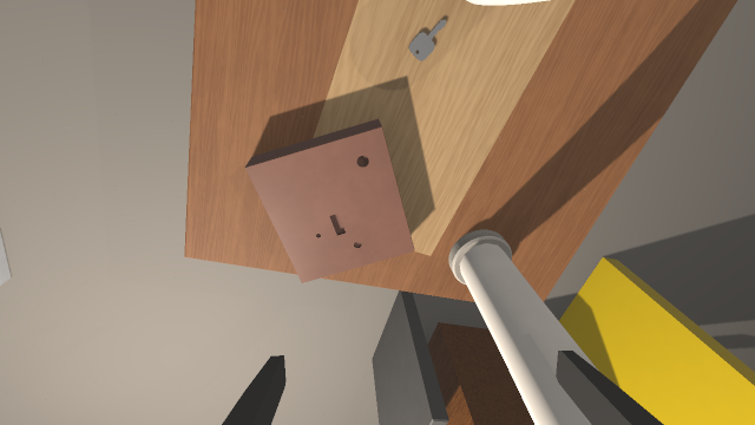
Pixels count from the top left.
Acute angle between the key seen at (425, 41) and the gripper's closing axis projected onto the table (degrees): 46
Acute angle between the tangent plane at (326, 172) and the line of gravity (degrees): 90
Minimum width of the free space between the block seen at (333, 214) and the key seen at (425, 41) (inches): 3
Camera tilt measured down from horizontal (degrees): 61
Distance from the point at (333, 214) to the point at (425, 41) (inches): 9
